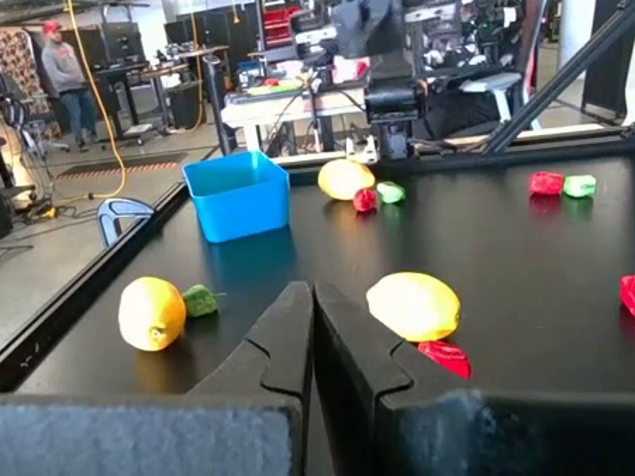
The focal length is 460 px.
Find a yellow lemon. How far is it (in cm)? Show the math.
Location: (413, 300)
Endpoints: (371, 307), (458, 307)
Size in pixels = 458 - 371 = 87 px
Real size: about 6.1 cm
Depth = focal length * real size / size in pixels = 460 * 6.1 / 87 = 32.3 cm
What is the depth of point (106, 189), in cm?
369.9
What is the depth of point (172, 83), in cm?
470.2
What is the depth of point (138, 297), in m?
0.368
